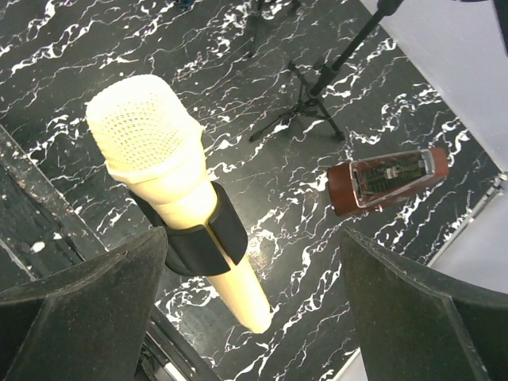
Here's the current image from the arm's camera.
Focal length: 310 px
A card covers exactly one half of the image, right or left. Which half must it be if the brown metronome is showing?
left
Suppose the brown metronome were placed in the cream microphone's spot. Would it appear smaller in the camera image than it does now?
no
If I put my fingers on the right side of the brown metronome, from the camera's view, are they between the brown metronome and the cream microphone?
no
Suppose the robot wants the cream microphone to leave its view as fast as possible. Should it rotate the camera right or left?
right
For an observer way out past the cream microphone and the brown metronome, facing the camera, which would be the background object, the cream microphone or the brown metronome?
the cream microphone
